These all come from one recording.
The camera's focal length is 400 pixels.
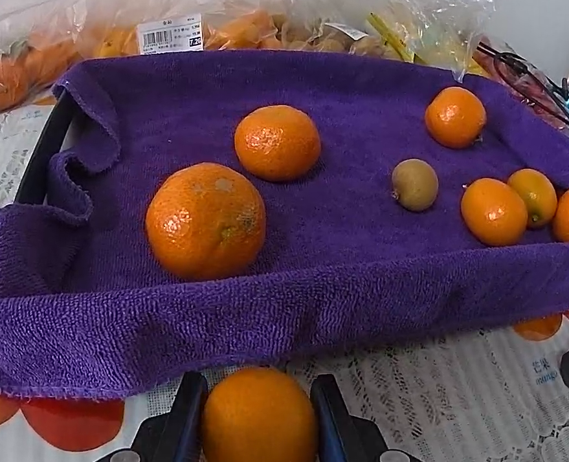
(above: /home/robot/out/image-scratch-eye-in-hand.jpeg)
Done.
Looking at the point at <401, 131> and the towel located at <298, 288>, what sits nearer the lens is the towel located at <298, 288>.
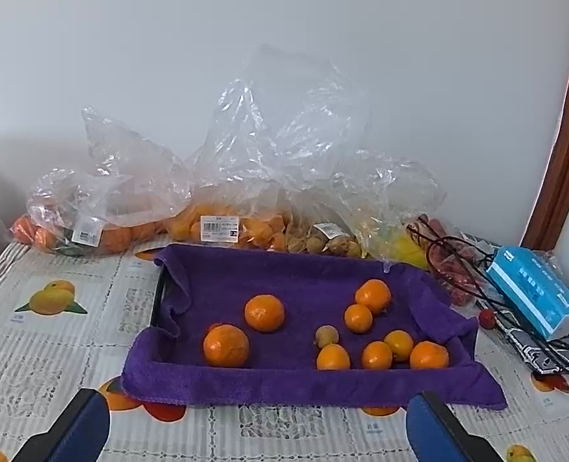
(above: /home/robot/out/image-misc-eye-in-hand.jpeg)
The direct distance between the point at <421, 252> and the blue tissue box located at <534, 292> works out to 0.186 m.
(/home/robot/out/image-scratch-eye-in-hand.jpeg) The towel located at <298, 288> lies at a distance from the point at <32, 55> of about 0.312 m.
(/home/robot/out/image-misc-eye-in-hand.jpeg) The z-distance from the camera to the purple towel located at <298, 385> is 0.321 m.
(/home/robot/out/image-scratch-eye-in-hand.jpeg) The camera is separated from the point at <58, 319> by 0.091 m.
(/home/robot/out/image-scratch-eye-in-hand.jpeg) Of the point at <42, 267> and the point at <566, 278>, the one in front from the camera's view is the point at <42, 267>.
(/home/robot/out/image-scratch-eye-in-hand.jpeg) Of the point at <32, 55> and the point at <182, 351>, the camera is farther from the point at <32, 55>.
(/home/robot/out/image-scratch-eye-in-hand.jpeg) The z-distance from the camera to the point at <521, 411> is 0.125 m.
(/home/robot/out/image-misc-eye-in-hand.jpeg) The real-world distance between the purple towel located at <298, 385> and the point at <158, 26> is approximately 0.524 m.
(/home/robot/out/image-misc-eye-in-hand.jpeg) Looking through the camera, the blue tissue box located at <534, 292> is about 0.488 m away.
